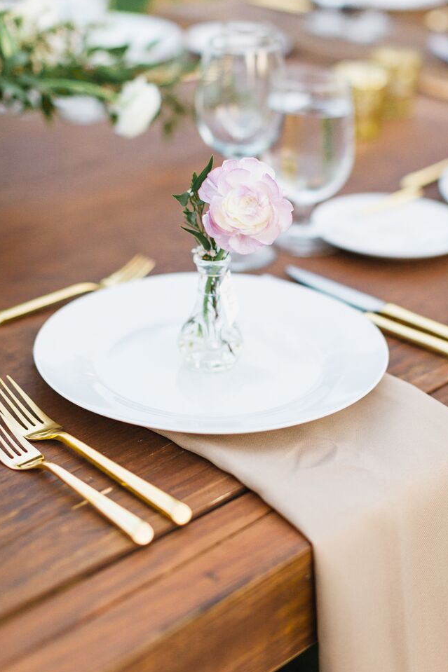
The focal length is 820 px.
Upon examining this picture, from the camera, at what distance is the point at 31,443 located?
0.61 meters

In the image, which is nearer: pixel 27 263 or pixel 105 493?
pixel 105 493

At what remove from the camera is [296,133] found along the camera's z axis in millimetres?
947

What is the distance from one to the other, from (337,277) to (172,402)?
1.11ft

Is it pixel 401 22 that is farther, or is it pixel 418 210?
pixel 401 22

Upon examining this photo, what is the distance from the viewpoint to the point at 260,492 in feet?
1.78

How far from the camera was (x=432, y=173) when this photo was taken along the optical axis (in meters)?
1.15

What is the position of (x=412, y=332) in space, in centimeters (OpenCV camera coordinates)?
(18, 0, 76)

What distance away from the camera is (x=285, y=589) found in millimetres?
505

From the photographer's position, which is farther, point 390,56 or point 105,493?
point 390,56

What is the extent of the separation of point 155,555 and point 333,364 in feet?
0.76

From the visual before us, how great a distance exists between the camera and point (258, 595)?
19.4 inches

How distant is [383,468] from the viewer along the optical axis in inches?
22.3

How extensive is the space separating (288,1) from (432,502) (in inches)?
72.1

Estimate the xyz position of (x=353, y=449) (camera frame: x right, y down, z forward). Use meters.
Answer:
(0.09, 0.08, 0.58)

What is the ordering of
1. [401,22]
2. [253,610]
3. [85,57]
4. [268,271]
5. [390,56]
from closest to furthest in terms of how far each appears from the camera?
[253,610] < [268,271] < [85,57] < [390,56] < [401,22]

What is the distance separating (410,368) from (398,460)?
0.51 ft

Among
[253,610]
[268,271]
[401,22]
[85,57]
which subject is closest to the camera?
[253,610]

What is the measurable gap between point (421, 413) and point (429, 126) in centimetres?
86

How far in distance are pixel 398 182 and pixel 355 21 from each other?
911 millimetres

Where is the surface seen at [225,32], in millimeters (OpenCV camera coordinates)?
(2, -392, 1055)

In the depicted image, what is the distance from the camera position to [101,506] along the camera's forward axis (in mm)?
523

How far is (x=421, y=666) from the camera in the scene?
0.55 metres
